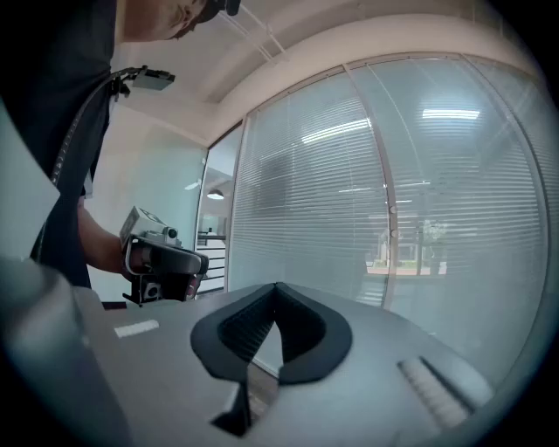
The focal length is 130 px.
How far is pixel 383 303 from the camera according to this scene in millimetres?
436

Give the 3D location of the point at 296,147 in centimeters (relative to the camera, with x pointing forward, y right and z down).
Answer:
(84.6, 12.5, -50.7)

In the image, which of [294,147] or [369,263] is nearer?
[369,263]

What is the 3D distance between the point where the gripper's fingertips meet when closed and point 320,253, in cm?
60.9

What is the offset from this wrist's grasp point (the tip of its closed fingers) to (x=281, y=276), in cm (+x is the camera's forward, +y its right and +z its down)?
(66.3, 2.7, 28.6)

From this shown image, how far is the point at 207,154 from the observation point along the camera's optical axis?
73.89 inches

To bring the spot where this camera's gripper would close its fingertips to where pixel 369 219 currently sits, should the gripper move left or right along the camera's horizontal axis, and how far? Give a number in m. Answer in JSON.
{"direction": "right", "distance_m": 0.433}

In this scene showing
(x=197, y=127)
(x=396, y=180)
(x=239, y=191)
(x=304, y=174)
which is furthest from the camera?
(x=197, y=127)

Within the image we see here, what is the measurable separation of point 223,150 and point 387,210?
208.2 centimetres

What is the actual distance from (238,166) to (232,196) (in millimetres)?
310

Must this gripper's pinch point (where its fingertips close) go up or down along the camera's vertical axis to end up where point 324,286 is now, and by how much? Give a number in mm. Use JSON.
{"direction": "down", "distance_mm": 285}

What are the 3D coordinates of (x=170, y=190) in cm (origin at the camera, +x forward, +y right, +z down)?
(150.7, -148.6, -41.5)

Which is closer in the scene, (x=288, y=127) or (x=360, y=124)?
(x=360, y=124)

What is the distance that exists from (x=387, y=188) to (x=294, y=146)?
2.126 feet

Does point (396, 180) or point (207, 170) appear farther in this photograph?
point (207, 170)

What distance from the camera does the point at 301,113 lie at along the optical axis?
33.87 inches

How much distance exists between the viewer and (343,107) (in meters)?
0.663

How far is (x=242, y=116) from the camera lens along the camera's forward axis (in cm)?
135.9

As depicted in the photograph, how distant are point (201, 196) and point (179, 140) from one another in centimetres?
99.6

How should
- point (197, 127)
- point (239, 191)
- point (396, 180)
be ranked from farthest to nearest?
point (197, 127), point (239, 191), point (396, 180)

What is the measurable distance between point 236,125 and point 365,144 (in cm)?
156.7

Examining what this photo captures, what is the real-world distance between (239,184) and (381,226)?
3.550ft

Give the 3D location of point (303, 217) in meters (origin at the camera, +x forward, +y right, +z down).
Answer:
(0.749, 0.144, -0.017)

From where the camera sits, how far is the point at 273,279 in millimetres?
796

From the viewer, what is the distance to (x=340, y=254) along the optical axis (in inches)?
23.69

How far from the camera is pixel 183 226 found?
1612 millimetres

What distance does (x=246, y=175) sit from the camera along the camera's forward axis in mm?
1101
